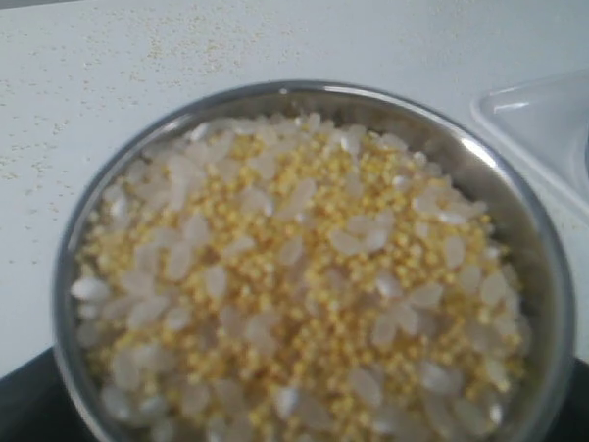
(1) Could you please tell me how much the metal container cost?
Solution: Sorry, the photo doesn't show what the metal container cost.
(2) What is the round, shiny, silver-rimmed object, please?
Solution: It is a metal container, like a cup or bowl.
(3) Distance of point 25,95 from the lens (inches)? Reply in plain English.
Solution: The estimated depth of point 25,95 from the camera is 13.1 inches.
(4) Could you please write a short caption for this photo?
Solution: Mixed white and yellow grains in a metal container
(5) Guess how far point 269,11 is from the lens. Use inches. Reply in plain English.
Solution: In this image, the depth of point 269,11 is roughly 18.0 inches.
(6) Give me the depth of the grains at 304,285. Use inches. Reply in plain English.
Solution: The camera sees the grains at 304,285 at a depth of 3.0 inches.
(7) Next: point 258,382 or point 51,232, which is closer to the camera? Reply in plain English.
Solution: Between point 258,382 and point 51,232, the lens is nearest to point 258,382.
